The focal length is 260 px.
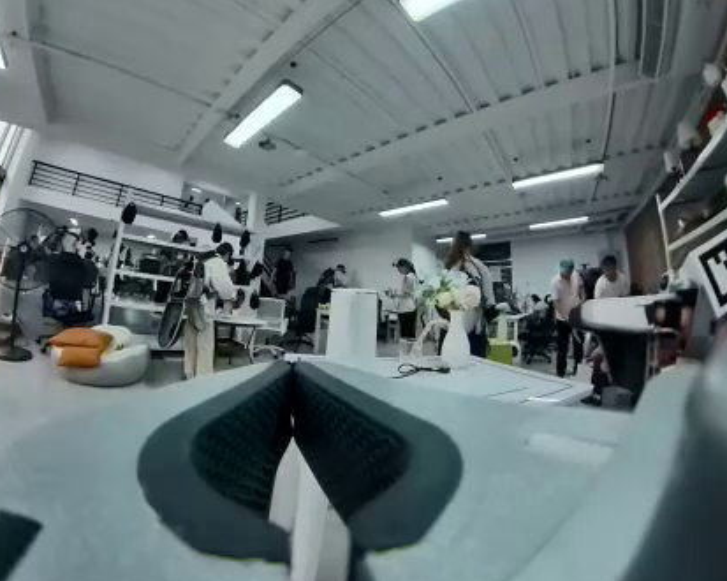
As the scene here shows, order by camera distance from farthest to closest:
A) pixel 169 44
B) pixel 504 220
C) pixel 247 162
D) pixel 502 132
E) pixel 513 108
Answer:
pixel 504 220, pixel 247 162, pixel 502 132, pixel 513 108, pixel 169 44

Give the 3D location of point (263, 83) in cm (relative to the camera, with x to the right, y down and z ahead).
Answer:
(-85.4, -192.8, 188.6)

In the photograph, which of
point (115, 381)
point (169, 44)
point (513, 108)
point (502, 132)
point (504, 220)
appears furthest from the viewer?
point (504, 220)

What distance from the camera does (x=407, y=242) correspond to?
5193 mm

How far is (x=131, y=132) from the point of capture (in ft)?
7.292

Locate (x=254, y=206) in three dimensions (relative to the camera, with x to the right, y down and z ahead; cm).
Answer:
(-177.9, -136.5, 399.0)

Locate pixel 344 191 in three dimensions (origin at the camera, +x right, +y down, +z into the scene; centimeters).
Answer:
(-29.9, -176.7, 456.3)

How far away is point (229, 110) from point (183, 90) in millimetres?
536

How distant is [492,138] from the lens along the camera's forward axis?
9.518 feet

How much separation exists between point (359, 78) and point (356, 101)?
1.034ft

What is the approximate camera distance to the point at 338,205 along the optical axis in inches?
201.67

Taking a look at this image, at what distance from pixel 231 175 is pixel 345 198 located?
2.208 meters

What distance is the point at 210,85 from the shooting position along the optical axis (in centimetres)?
176.8

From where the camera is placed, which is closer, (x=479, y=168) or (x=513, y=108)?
(x=513, y=108)

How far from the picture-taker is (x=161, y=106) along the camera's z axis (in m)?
1.900

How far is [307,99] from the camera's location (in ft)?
7.175

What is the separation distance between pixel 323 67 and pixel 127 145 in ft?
9.698

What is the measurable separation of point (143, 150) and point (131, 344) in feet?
8.827

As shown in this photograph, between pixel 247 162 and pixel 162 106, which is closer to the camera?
pixel 162 106

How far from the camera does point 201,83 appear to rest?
1717 millimetres

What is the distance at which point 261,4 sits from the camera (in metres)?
1.073

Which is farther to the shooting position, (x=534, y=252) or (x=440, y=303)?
(x=534, y=252)

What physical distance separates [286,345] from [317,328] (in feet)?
2.316
